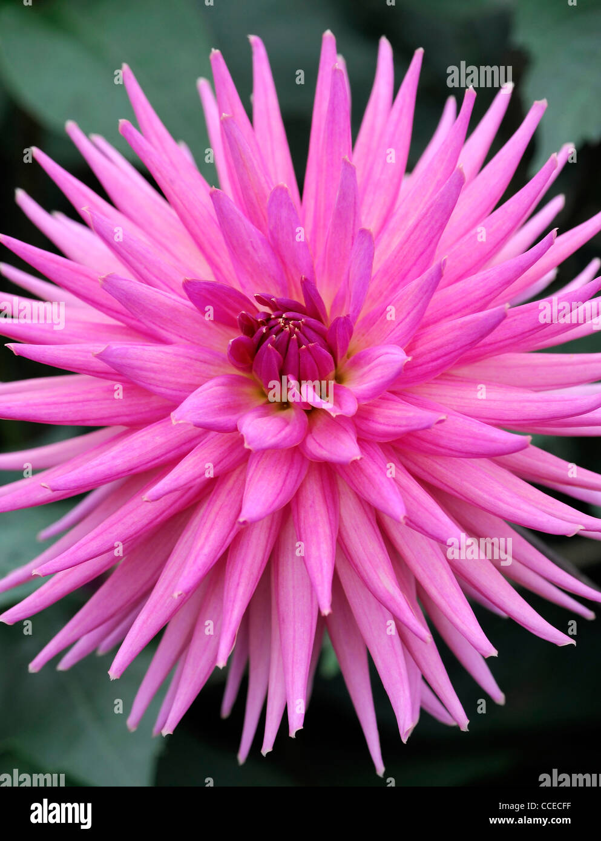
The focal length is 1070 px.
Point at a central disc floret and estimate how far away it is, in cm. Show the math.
Position in the image: (284, 342)
Edges: (233, 339), (330, 346)
Apparent span = sqrt((330 - 233)^2 + (346 - 339)^2) = 97 px
Actual span ≈ 2.2 cm
Depth = focal length * actual span / apparent span = 1070 * 2.2 / 97 = 24.3 cm
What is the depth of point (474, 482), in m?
0.23
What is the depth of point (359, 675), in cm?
25.7
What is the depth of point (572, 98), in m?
0.32
